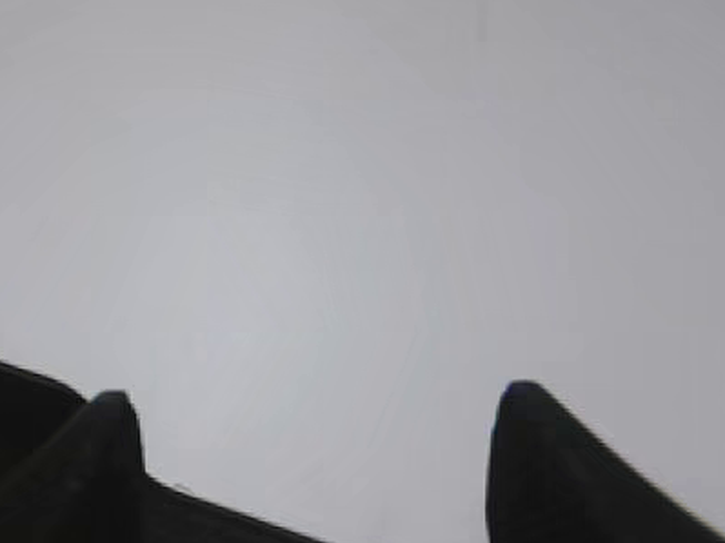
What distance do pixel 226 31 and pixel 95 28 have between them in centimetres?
6.0

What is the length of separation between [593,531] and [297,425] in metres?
0.246

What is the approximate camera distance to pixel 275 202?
0.364 m

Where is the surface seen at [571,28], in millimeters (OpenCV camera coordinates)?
(92, -108, 400)

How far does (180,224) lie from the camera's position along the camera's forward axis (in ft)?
1.181

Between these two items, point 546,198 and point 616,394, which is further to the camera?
point 546,198

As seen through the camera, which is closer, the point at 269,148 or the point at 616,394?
the point at 616,394

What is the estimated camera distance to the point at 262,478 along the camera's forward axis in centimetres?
31.6

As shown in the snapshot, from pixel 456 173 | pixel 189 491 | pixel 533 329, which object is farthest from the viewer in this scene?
pixel 456 173

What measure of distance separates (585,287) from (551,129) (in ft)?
0.239

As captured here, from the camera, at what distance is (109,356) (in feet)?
1.105

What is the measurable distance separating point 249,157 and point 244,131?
0.013 meters

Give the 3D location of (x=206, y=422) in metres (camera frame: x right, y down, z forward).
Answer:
(-0.057, 0.055, 0.326)

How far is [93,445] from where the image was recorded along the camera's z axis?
9.9cm

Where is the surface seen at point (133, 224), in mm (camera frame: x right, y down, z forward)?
(-93, -19, 361)

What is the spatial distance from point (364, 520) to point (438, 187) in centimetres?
13.6

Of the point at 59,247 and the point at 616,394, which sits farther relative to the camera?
the point at 59,247

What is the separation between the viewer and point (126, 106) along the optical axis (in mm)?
385

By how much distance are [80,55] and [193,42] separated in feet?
0.167

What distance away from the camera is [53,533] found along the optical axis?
0.085 m

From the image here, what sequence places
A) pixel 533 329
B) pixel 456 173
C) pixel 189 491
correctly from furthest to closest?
1. pixel 456 173
2. pixel 533 329
3. pixel 189 491

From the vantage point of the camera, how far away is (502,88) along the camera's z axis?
38.7 cm

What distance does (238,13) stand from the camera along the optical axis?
406 millimetres
